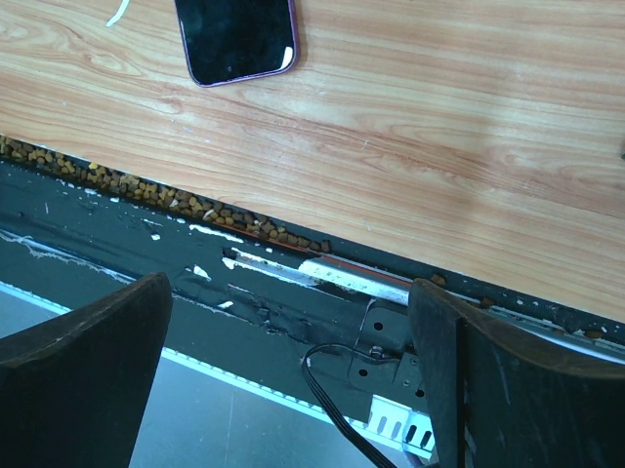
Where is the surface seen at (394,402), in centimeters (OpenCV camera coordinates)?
(5.9, 12.2, 30.5)

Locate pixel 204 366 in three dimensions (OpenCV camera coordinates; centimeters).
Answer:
(-8.9, 10.9, 34.5)

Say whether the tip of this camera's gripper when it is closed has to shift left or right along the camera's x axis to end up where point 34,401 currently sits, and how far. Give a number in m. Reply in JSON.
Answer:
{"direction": "left", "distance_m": 0.041}

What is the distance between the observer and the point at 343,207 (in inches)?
10.48

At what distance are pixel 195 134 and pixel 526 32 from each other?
0.659 ft

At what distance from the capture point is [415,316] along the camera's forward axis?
13.9 cm

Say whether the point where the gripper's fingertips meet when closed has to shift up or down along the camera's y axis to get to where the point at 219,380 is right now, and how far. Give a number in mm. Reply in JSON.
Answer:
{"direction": "down", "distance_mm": 105}

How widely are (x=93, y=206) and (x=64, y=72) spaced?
99 mm

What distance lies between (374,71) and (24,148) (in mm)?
297

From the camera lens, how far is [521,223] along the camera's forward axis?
23.9 cm

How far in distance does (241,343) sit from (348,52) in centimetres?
22.1

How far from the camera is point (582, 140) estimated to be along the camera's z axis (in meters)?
0.218

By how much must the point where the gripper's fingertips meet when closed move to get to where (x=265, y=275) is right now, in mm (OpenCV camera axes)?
(-25, 13, 152)

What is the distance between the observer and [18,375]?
0.229 feet

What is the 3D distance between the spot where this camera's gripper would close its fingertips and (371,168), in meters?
0.126

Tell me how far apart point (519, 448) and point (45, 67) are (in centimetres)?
35.5

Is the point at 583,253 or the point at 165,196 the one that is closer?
the point at 583,253

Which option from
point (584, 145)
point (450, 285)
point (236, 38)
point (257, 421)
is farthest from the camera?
point (257, 421)

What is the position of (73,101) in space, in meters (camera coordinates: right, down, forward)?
(-0.173, -0.096, 0.298)

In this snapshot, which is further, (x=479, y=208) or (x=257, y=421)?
(x=257, y=421)

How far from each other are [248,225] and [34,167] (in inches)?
7.62

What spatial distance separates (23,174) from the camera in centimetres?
33.5

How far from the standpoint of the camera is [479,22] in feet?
0.700

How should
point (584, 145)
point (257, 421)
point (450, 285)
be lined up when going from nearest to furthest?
point (584, 145) → point (450, 285) → point (257, 421)

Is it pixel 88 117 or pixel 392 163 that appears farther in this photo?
pixel 88 117

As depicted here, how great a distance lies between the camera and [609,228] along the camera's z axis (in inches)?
8.96

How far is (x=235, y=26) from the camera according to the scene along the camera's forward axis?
0.782ft
